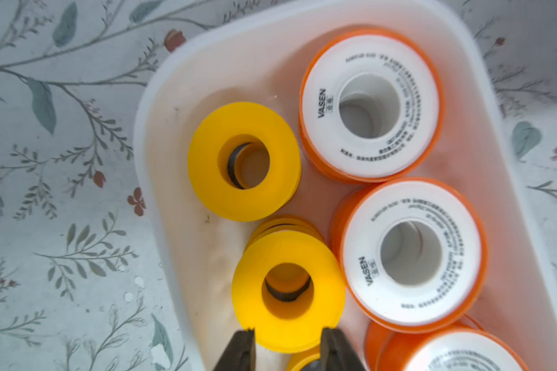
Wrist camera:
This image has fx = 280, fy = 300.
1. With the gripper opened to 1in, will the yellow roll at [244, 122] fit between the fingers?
No
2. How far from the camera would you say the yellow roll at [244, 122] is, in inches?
5.5
